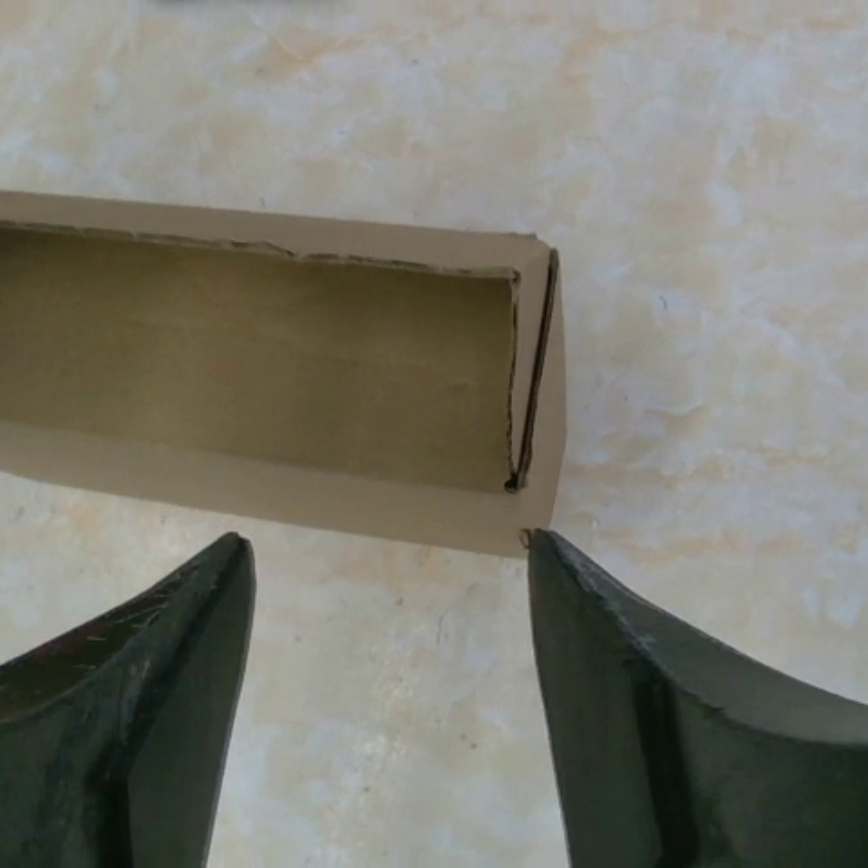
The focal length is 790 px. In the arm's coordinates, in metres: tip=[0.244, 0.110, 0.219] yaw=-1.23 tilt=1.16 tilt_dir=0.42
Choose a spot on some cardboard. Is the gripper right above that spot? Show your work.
Cardboard: at (284, 369)
Where the gripper would land: (488, 616)
Error right in the picture ≈ -0.032 m
Error up in the picture ≈ 0.047 m
Picture right, in the arm's axes = (cos(yaw), sin(yaw)) = (cos(-1.23), sin(-1.23)) = (0.334, -0.942)
Picture up, in the arm's axes = (-sin(yaw), cos(yaw)) = (0.942, 0.334)
Move = error right × picture right + error up × picture up = -0.032 × (0.334, -0.942) + 0.047 × (0.942, 0.334) = (0.034, 0.046) m
Goal = tip + move = (0.244, 0.110) + (0.034, 0.046) = (0.278, 0.156) m
Length of the move = √(0.034² + 0.046²) = 0.057 m
Lined up (within 0.02 m)? 0.057 ≥ 0.02, so no
